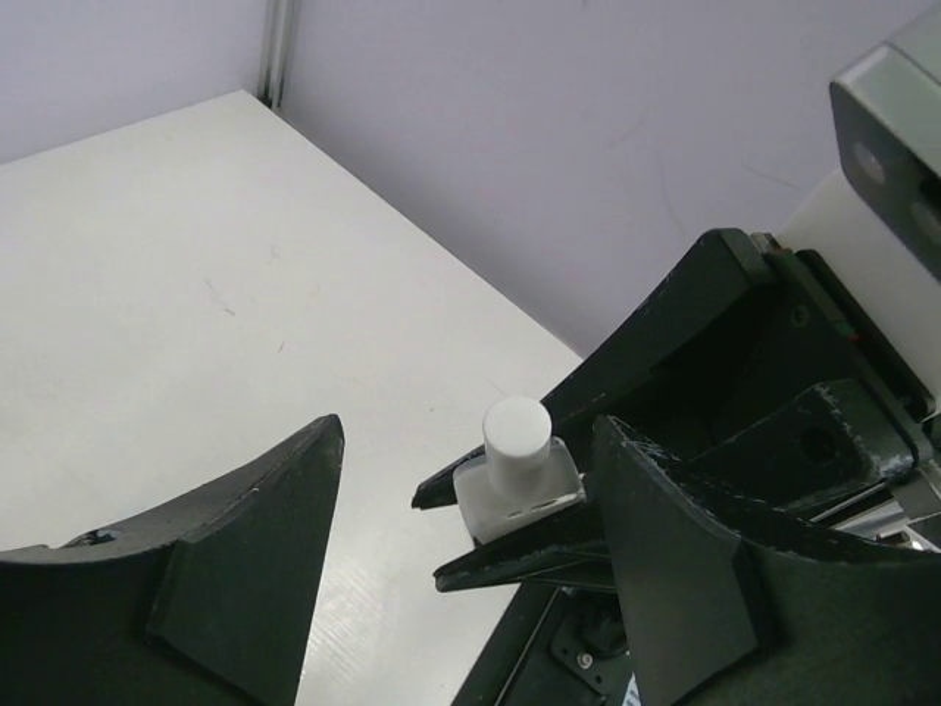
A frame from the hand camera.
Input: The white bottle cap at [518, 422] wider than 3.1 centimetres?
A: Yes
B: No
Output: B
Input: What should the robot do to move the white bottle cap at [518, 422] to where the small bottle at [524, 478] is? Give the distances along the camera's left/right, up/down and forward/back.
Output: Right: 0.2 centimetres, down: 1.5 centimetres and forward: 0.8 centimetres.
